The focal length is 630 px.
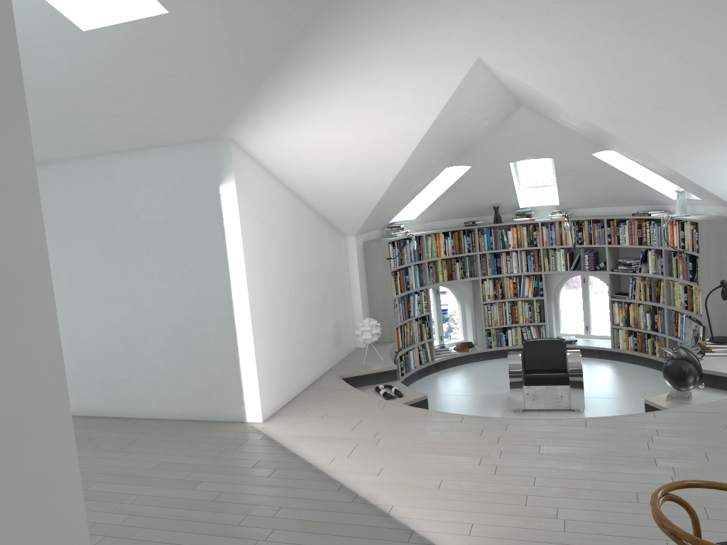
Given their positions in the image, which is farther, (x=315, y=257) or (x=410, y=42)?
(x=315, y=257)

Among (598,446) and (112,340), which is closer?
(598,446)

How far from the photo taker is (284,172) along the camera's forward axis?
6.25 meters

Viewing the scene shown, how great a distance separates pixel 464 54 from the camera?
423 cm

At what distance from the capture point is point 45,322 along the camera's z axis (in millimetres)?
2752

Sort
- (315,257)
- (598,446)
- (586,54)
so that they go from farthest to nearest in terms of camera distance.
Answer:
1. (315,257)
2. (598,446)
3. (586,54)

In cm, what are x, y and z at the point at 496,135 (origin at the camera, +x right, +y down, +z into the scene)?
(166, -148, 785)

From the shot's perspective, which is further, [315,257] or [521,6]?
[315,257]

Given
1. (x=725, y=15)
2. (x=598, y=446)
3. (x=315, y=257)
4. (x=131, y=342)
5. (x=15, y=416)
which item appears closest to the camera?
(x=15, y=416)

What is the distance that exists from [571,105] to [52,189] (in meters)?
4.94

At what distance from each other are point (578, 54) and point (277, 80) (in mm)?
2110

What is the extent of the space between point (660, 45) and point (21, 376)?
4065mm

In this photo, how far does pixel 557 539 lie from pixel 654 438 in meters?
1.63

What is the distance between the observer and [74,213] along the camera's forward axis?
6224 mm

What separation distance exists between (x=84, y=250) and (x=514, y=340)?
245 inches

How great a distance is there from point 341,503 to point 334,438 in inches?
44.6

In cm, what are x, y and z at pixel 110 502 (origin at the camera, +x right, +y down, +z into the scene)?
(-181, 178, 451)

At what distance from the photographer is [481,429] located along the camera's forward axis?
5.18 meters

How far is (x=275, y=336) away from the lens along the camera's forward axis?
6169 millimetres

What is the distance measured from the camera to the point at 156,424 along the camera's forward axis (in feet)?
19.8

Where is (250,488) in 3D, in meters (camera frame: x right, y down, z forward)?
(-0.81, 1.68, 4.51)

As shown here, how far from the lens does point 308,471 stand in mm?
4705

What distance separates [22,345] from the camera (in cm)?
263
